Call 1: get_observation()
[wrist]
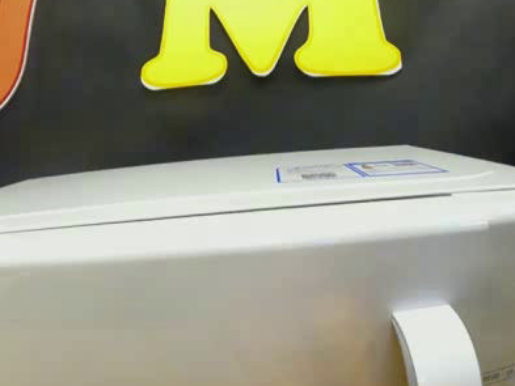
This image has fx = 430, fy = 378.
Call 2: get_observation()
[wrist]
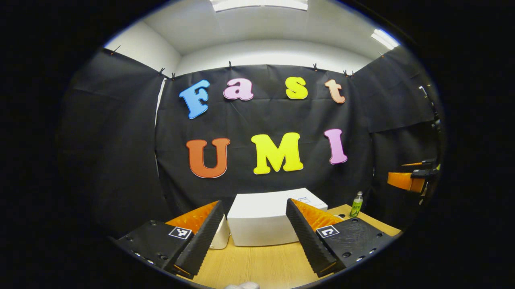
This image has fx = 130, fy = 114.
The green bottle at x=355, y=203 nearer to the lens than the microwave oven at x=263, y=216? no
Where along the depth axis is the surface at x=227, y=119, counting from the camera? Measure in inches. 32.2in
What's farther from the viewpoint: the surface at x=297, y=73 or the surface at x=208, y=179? the surface at x=297, y=73
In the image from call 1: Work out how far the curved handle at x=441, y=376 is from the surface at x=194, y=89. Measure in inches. 18.8in
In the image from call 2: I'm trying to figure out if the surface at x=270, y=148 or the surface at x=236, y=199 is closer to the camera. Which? the surface at x=236, y=199
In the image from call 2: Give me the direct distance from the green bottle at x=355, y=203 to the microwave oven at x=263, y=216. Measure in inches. 20.1in
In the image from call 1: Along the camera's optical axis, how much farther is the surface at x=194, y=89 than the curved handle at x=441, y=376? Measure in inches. 16.1in
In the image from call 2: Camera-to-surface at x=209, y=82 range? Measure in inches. 32.6in
